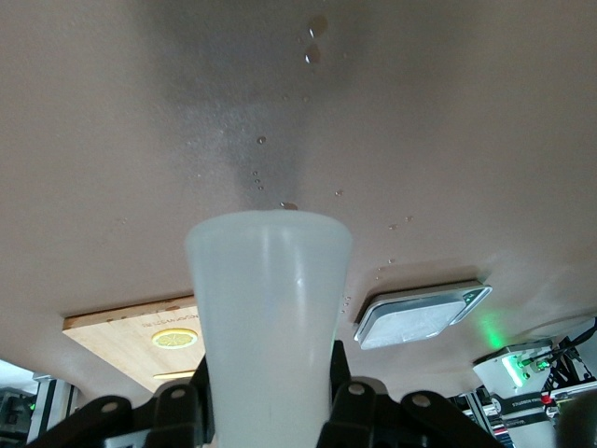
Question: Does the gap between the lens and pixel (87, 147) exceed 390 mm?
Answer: no

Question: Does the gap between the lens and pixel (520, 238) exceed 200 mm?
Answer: yes

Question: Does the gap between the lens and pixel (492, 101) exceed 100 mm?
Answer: yes

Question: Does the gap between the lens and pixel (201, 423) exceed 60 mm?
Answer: yes

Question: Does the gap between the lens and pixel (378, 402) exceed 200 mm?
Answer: no

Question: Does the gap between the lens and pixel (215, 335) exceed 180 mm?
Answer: no

